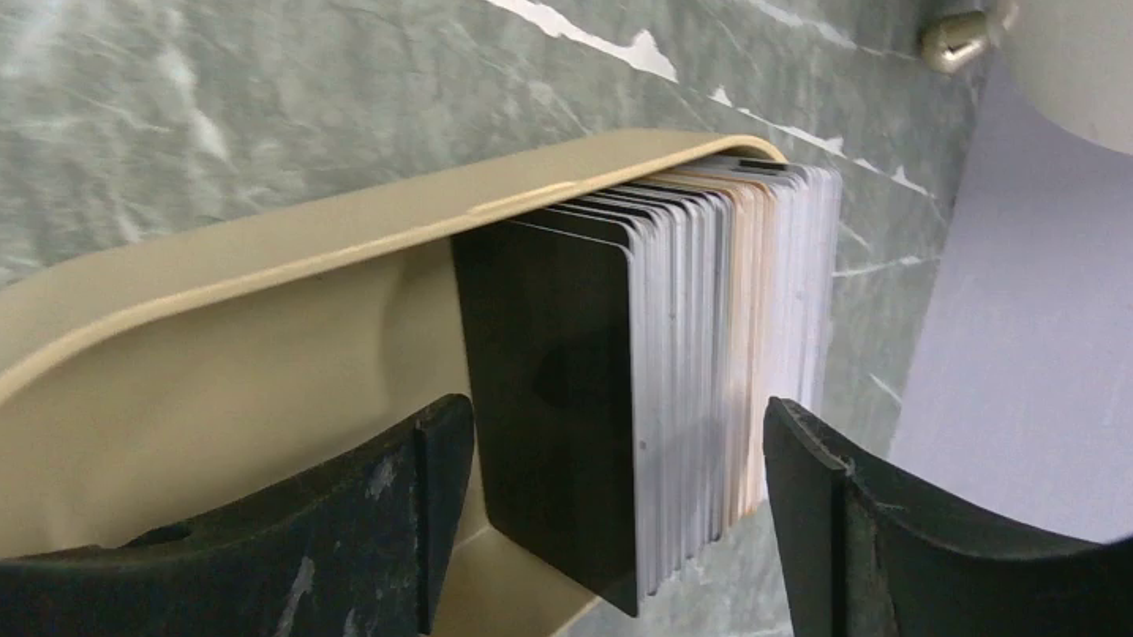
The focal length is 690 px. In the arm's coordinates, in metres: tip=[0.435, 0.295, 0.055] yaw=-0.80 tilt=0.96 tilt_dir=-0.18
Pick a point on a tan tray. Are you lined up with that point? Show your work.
Tan tray: pixel (185, 364)
Going straight down, the gripper lands at: (616, 411)
Gap right in the image ≈ -0.067 m
Gap up in the image ≈ 0.022 m
Image right, in the arm's axes = (cos(yaw), sin(yaw)) = (cos(-0.80), sin(-0.80)) = (0.697, -0.717)
Image up, in the arm's axes = (-sin(yaw), cos(yaw)) = (0.717, 0.697)
Move = gap right × image right + gap up × image up = -0.067 × (0.697, -0.717) + 0.022 × (0.717, 0.697) = (-0.031, 0.063) m
Goal = tip + move = (0.435, 0.295) + (-0.031, 0.063) = (0.404, 0.358) m
Distance to move = √((-0.031)² + 0.063²) = 0.070 m
Lined up (within 0.02 m)? 0.070 ≥ 0.02, so no
